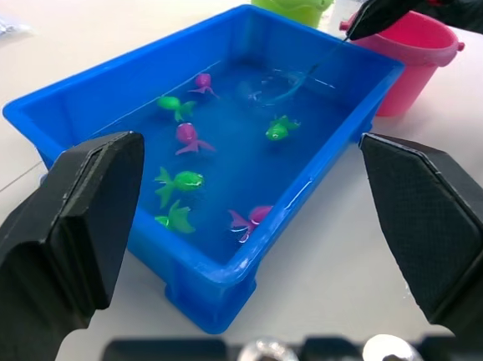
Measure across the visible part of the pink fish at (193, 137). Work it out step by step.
Real size ≈ 2.4 cm
Edges: (192, 125), (195, 151)
Size in the image = √((195 − 192)² + (151 − 125)²) = 26 px
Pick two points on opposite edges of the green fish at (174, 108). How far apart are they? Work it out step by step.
Real size ≈ 3.2 cm
Edges: (158, 105), (191, 112)
Size in the image = √((191 − 158)² + (112 − 105)²) = 34 px
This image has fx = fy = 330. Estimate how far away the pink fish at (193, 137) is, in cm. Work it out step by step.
Distance = focal length × real size ÷ size in the image = 330 × 2.4 ÷ 26 = 30.5 cm
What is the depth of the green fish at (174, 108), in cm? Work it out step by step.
Distance = focal length × real size ÷ size in the image = 330 × 3.2 ÷ 34 = 31.1 cm
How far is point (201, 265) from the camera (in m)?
0.14
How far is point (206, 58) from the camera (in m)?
0.34
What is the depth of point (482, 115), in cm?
39.4
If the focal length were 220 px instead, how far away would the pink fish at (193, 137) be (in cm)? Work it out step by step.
Distance = focal length × real size ÷ size in the image = 220 × 2.4 ÷ 26 = 20.3 cm
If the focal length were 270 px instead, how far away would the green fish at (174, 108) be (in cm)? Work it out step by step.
Distance = focal length × real size ÷ size in the image = 270 × 3.2 ÷ 34 = 25.4 cm
